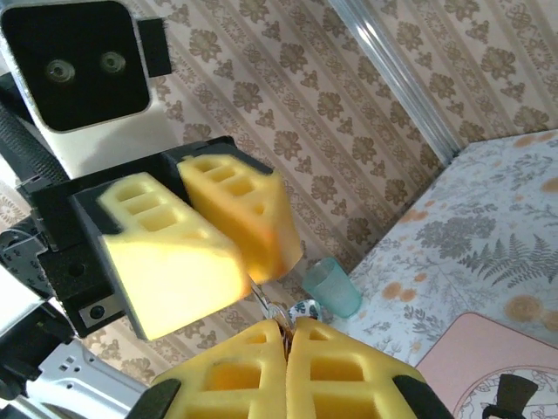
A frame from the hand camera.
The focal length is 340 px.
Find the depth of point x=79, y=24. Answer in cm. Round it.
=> 12
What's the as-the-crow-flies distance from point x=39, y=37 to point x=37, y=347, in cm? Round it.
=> 41
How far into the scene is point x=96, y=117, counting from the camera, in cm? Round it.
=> 14
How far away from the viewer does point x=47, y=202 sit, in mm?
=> 125
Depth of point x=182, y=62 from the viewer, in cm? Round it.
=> 70
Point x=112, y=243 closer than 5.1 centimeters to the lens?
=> no
